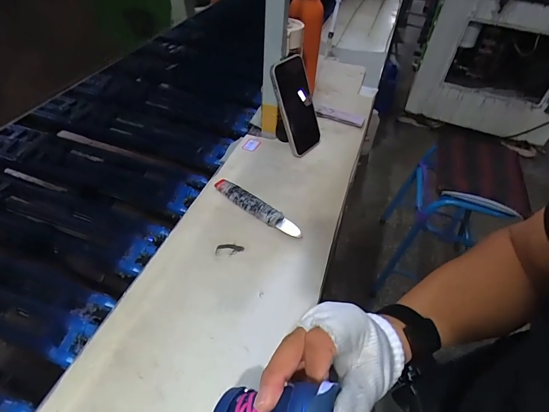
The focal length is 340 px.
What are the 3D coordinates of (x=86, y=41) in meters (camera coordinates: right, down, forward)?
(-0.358, -0.314, 0.660)

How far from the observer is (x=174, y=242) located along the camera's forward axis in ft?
1.55

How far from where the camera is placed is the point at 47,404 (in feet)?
1.10

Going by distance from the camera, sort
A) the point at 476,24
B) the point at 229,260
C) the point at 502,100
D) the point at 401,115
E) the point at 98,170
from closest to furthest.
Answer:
1. the point at 229,260
2. the point at 98,170
3. the point at 476,24
4. the point at 502,100
5. the point at 401,115

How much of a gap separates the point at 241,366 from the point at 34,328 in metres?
0.30

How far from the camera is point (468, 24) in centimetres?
163.1

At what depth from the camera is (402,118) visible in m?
2.09

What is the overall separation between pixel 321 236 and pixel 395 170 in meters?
1.43

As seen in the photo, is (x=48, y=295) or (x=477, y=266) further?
(x=48, y=295)

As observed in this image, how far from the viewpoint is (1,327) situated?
1.534 feet

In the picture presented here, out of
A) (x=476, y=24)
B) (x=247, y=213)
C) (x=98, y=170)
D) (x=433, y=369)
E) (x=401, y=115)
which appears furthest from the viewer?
(x=401, y=115)

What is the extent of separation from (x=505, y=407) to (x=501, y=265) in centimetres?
13.8

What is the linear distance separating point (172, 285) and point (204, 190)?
180 mm

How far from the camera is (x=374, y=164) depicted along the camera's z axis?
1794mm

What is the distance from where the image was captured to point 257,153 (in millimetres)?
622

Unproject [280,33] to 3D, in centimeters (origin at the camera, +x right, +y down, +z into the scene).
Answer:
(1.0, -26.8, 53.2)

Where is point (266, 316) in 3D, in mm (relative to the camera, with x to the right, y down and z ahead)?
(-10, 132, 409)

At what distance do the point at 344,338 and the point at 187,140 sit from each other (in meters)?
0.58

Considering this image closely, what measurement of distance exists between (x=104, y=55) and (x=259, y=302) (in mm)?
593

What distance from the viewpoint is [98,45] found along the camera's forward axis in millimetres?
674

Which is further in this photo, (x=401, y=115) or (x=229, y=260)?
(x=401, y=115)

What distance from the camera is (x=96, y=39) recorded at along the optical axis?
66.4 centimetres

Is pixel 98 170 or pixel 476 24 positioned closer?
pixel 98 170
